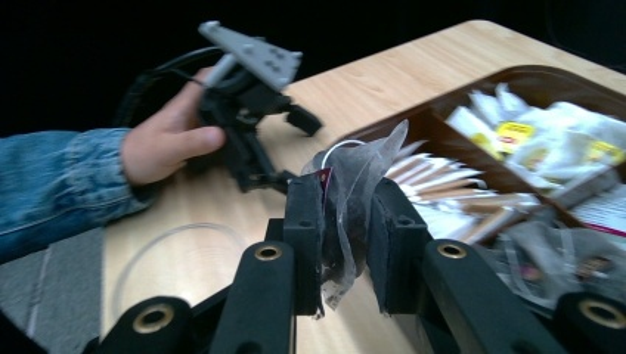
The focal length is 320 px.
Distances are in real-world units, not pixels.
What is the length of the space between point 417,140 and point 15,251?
377mm

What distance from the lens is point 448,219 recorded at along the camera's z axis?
0.215 m

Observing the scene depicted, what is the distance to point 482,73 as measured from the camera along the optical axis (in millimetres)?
416

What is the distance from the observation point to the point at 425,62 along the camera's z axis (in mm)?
450

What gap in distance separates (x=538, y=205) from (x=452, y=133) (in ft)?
0.298

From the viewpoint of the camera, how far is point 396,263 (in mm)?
76

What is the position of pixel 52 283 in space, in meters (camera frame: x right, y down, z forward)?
(-0.927, 0.383, 1.135)

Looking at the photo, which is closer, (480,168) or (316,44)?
(480,168)

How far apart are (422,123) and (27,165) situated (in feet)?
1.157

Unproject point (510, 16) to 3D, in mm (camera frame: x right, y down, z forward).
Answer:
(802, -650, 1292)

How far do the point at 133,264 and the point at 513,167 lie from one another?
1.083 feet

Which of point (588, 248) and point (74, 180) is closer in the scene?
point (588, 248)

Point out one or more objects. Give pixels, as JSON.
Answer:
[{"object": "translucent tea bag", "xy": [355, 183]}]

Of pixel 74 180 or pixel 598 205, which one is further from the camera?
pixel 74 180

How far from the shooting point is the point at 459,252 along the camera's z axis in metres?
0.068

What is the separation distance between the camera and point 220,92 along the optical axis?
262mm

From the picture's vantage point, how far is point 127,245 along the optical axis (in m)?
0.304

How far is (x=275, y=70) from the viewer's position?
0.253 metres
